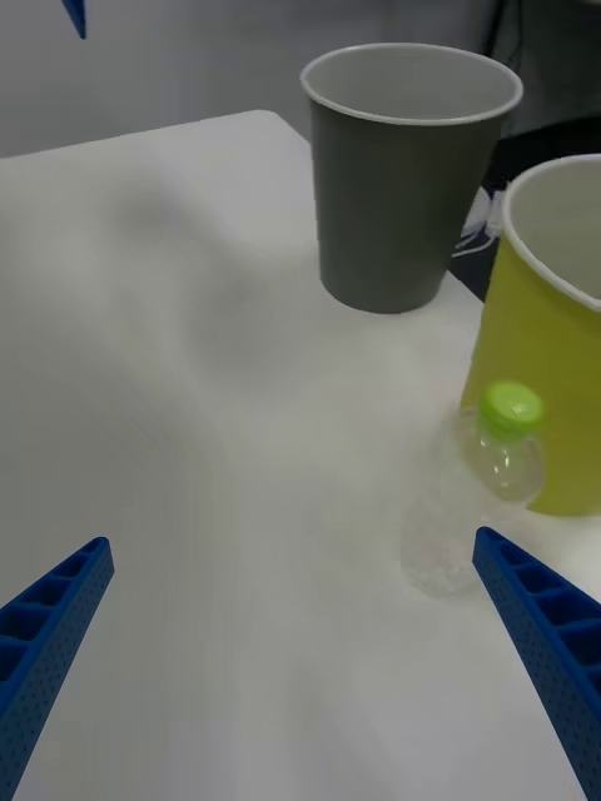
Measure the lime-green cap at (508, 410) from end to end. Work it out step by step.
Actual size ≈ 3.0 cm
Edge pixels: (482, 397), (538, 425)
Size in pixels = √((538 − 482)² + (425 − 397)²) = 63 px
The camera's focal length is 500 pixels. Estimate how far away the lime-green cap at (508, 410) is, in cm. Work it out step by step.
Distance from the camera = focal length × actual size / size in pixels = 500 × 3.0 / 63 = 23.8 cm
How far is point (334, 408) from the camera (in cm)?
51.0
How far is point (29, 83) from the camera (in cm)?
147.9
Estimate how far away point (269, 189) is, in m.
0.793
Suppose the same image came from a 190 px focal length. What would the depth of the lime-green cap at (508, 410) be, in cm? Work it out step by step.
Distance from the camera = focal length × actual size / size in pixels = 190 × 3.0 / 63 = 9.0 cm
